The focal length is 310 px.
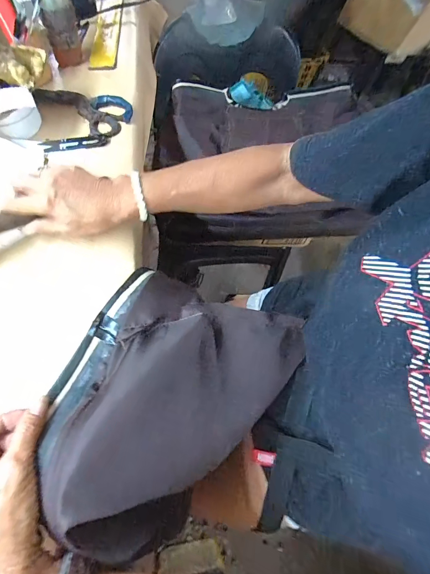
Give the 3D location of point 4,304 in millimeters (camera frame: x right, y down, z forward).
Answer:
(-243, 18, 339)

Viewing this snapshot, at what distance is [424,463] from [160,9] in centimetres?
93.2

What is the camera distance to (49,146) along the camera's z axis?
0.397m

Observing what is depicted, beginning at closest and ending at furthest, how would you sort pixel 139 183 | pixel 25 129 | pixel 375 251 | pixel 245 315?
pixel 375 251
pixel 139 183
pixel 245 315
pixel 25 129

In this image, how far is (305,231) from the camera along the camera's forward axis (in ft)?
2.058

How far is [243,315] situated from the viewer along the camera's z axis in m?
0.337

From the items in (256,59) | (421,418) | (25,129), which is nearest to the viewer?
(421,418)

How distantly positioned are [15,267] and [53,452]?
0.206 metres

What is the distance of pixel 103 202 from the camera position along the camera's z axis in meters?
0.301

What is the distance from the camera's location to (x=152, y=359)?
28.3 centimetres

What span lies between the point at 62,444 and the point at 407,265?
279 mm

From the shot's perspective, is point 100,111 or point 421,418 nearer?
point 421,418

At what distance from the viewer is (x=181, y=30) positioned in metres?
0.629

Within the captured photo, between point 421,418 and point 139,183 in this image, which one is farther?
point 139,183

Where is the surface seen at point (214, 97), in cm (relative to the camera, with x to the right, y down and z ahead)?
(-0.3, -40.4, 60.7)

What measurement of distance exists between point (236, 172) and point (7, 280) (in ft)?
0.940

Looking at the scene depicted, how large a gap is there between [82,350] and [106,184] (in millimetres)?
170

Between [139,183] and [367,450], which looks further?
[139,183]

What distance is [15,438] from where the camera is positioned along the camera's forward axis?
9.28 inches

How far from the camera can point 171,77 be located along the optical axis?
0.752 meters

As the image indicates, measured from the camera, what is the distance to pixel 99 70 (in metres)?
0.464

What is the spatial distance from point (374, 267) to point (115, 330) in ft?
0.771

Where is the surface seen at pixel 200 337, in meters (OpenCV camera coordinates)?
(-0.016, 0.044, 0.311)
